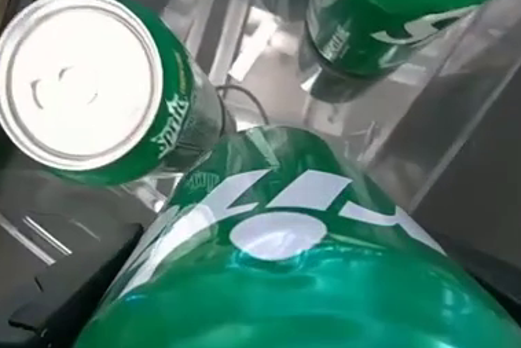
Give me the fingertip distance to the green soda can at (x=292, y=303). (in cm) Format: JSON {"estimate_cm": 5.7}
